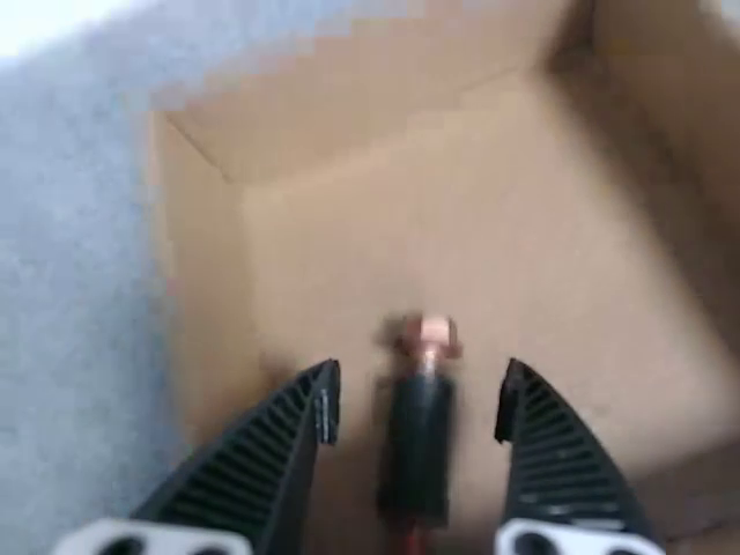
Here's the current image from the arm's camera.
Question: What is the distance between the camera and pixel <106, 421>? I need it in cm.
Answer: Pixel <106, 421> sits about 17.9cm away.

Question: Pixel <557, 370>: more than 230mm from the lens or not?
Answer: No.

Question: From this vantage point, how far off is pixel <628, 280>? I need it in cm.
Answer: Pixel <628, 280> sits about 15.7cm away.

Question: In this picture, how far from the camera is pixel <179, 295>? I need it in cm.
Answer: It's roughly 13.0cm from the lens.

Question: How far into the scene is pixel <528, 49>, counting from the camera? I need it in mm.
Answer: I'd estimate 167mm.

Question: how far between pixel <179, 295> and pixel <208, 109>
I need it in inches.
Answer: Around 2.3in, point to point.

